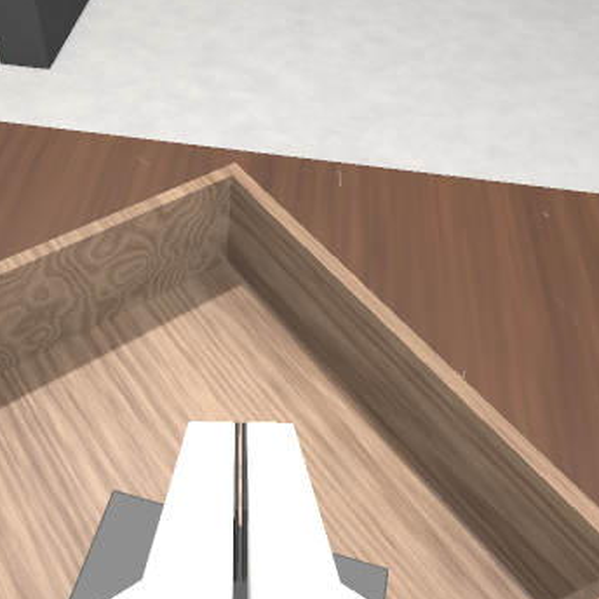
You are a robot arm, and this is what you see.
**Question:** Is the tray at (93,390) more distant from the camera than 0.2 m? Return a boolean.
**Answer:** False

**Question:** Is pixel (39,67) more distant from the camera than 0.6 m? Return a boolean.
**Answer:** True

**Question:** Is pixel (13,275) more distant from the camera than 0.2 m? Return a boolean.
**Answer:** False

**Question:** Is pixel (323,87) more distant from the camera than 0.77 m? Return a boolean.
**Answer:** True

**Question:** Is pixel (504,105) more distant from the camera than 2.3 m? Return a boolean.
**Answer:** False

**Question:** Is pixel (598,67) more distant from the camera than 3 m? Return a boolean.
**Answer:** False

